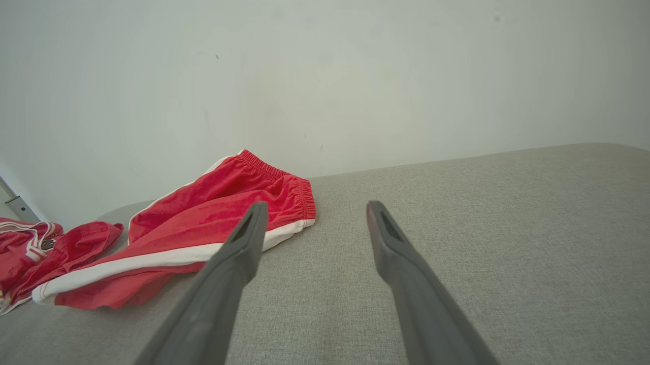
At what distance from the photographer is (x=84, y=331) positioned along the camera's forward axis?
233 mm

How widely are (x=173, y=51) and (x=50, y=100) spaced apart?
421 mm

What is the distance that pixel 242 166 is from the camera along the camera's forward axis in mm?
336

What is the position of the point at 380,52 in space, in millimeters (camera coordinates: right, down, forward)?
(114, -257, 489)

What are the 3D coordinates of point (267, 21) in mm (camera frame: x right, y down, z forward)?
(-110, -322, 491)

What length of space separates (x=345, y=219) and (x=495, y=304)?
16.2 cm

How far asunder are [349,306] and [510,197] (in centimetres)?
22.2

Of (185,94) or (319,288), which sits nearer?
(319,288)

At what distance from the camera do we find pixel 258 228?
9.2 cm

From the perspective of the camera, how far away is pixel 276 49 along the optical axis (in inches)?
20.13

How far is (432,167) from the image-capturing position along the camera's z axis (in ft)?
1.258

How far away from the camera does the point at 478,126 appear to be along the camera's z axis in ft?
1.720

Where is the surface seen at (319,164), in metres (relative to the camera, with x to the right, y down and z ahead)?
(-0.010, -0.043, 0.614)

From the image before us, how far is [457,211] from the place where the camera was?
0.274m

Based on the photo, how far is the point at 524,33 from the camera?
0.440 metres

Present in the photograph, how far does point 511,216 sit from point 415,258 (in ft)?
0.787

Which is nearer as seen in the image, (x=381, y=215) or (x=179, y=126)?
(x=381, y=215)

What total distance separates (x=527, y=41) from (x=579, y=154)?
247 mm

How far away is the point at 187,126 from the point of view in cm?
61.6

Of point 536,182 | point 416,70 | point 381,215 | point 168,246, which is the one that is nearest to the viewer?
point 381,215

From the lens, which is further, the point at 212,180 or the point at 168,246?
the point at 212,180

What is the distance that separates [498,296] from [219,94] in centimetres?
60.7

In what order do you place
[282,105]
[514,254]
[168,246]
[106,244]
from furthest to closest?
[282,105] → [106,244] → [168,246] → [514,254]
